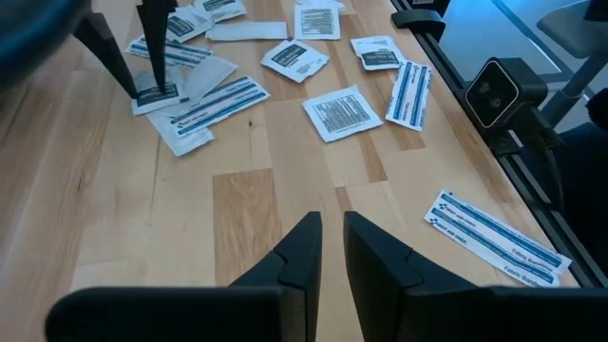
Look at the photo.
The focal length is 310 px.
How much space is there between your fingertips and the thin white packet seen at (343,115)? Report lengths in mm. Roughly is fine. Just the number.
181
